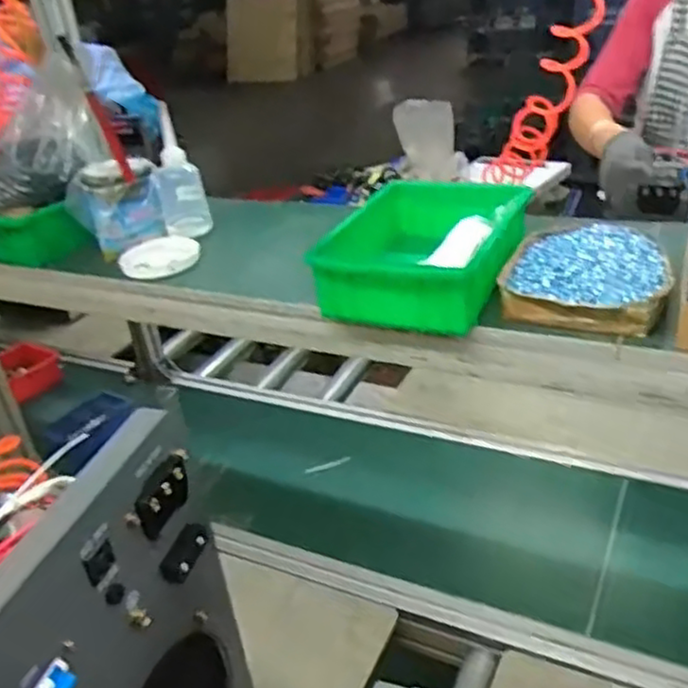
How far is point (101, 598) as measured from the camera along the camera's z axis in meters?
0.513

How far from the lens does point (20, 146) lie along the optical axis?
3.087ft

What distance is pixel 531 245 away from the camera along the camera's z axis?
0.771 m

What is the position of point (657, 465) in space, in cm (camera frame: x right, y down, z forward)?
(51.7, 20.0, 118.2)

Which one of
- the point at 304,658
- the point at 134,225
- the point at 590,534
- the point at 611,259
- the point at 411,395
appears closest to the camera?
the point at 611,259

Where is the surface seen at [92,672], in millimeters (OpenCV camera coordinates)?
(-175, 229, 499)

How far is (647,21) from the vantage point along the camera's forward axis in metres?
1.387

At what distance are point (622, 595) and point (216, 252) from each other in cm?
67.9

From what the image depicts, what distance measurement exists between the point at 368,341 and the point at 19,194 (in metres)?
0.521

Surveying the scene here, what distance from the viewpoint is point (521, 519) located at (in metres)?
1.186

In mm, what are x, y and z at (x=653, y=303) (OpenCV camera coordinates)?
(275, -36, 637)

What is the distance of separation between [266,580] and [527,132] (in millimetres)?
1160

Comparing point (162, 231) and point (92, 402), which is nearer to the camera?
point (162, 231)

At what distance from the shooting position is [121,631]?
53.4cm

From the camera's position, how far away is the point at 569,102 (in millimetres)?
1492

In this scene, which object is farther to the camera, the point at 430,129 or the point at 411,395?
the point at 430,129

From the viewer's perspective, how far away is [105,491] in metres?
0.507

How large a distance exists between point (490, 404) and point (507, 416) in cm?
3.6

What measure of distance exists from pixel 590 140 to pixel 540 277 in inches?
29.97

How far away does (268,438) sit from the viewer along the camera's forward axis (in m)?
1.340

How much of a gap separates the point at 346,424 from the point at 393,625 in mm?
563

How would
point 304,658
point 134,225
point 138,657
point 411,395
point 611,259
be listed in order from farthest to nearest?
point 411,395 → point 134,225 → point 304,658 → point 611,259 → point 138,657

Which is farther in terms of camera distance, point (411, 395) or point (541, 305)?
point (411, 395)
